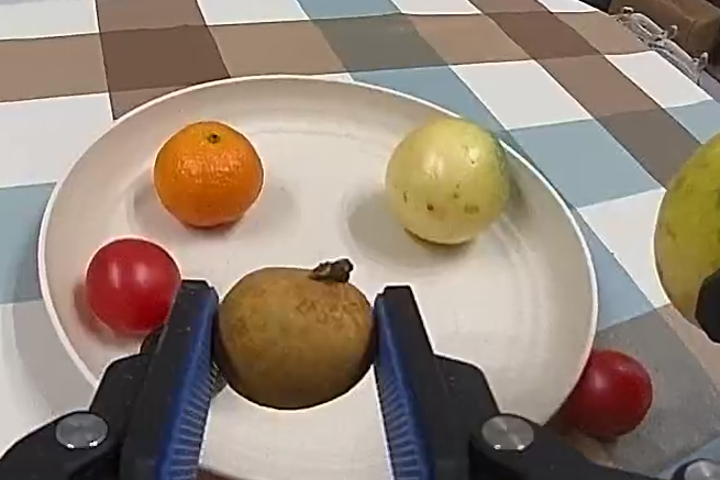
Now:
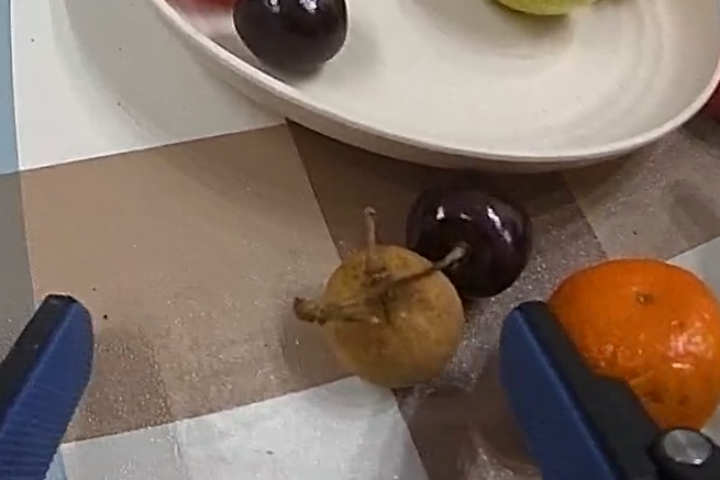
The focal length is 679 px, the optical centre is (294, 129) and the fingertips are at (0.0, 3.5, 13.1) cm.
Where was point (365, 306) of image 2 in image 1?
out of view
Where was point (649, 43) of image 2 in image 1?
[526, 331]
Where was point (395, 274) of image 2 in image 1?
out of view
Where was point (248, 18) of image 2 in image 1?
[152, 357]
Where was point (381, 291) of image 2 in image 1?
out of view
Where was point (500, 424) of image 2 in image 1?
out of view
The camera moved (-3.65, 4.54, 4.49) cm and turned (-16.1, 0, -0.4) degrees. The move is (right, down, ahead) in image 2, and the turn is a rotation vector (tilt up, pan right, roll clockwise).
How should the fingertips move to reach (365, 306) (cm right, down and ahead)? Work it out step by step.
Match in image 1: out of view, so can't triangulate
Depth ≈ 13.4 cm
Right of the camera = (x − centre x) × depth / focal length = (365 − 294) × 13.4 / 679 = 1.4 cm
Down from the camera = (y − centre y) × depth / focal length = (306 − 129) × 13.4 / 679 = 3.5 cm
From the fingertips = (right, down, depth) − fingertips = (1.4, 3.5, 13.4) − (0.0, 3.5, 13.1) = (1.4, 0.0, 0.3) cm
Between the fingers? yes
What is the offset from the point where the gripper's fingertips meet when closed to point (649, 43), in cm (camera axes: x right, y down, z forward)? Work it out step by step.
Match in image 1: (526, 331)
Lens distortion: too large to triangulate
Depth ≈ 21.8 cm
Right of the camera ≈ 12.7 cm
Down from the camera ≈ -3.1 cm
From the fingertips = (right, down, depth) − fingertips = (12.7, -3.1, 21.8) − (0.0, 3.5, 13.1) = (12.7, -6.6, 8.7) cm
Between the fingers? no
